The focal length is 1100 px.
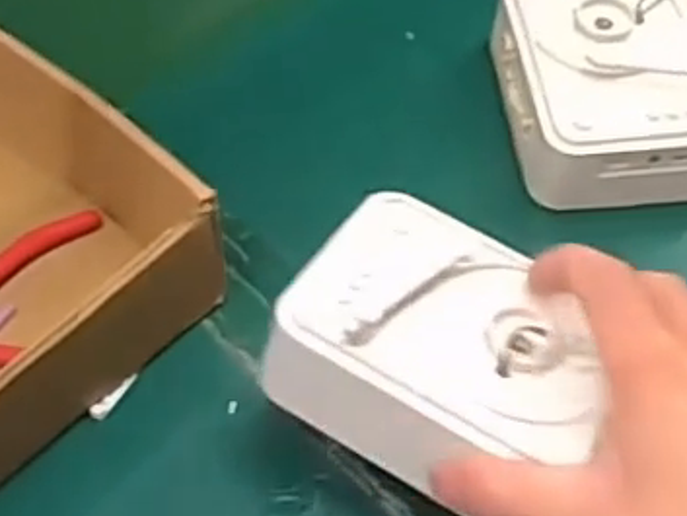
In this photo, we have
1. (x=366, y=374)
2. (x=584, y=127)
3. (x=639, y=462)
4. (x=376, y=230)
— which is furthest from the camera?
(x=584, y=127)

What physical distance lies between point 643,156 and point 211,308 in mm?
207

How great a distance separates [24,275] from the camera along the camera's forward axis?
497mm

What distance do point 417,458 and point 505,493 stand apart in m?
0.039

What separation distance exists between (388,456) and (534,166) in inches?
7.64

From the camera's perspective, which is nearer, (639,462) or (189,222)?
(639,462)

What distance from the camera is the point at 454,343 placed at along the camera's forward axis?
0.405 metres

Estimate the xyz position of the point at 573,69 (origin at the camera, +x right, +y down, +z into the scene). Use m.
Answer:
(0.106, -0.087, 0.527)

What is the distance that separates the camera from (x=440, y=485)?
0.387 m

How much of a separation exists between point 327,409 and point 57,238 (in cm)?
17.3

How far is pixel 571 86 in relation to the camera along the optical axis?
20.55 inches

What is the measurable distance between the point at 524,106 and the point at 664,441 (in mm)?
231

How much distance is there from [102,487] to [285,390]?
9.5 centimetres

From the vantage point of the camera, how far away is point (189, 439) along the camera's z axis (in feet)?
1.513

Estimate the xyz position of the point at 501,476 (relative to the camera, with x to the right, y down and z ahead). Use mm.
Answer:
(52, 72, 366)

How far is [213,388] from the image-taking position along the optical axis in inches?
18.67

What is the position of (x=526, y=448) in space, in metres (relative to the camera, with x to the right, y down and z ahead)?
(0.063, 0.066, 0.383)

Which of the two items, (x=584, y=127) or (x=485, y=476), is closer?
(x=485, y=476)

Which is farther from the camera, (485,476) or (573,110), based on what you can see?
(573,110)

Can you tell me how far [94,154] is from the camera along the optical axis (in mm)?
501

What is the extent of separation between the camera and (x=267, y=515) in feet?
1.454

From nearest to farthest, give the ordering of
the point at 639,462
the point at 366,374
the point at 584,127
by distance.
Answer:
the point at 639,462
the point at 366,374
the point at 584,127

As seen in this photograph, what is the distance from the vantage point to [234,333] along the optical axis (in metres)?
0.490
